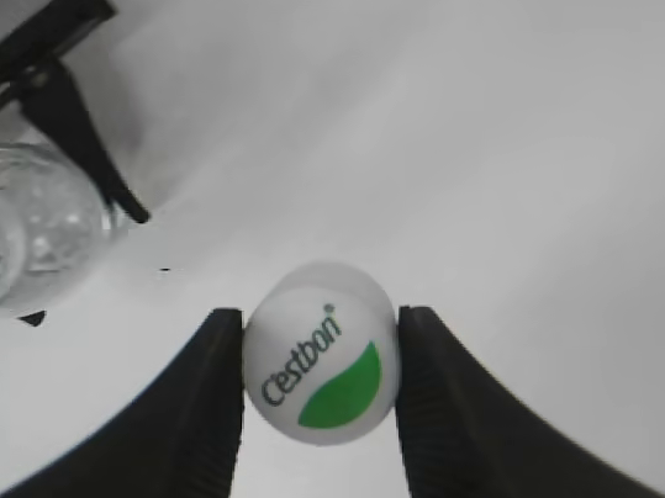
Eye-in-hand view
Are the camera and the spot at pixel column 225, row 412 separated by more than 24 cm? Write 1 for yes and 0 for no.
0
